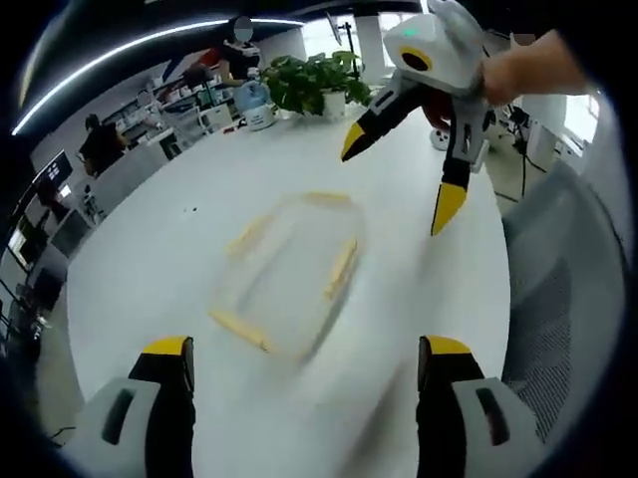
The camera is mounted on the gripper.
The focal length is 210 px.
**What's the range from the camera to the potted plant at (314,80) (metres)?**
0.533 metres.

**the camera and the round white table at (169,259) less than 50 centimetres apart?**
Yes.

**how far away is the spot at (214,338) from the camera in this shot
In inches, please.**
8.4 inches.

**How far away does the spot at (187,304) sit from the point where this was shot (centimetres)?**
25.2 centimetres.

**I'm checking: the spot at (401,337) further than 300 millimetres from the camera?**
No.

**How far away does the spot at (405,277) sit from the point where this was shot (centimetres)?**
23.5 centimetres.

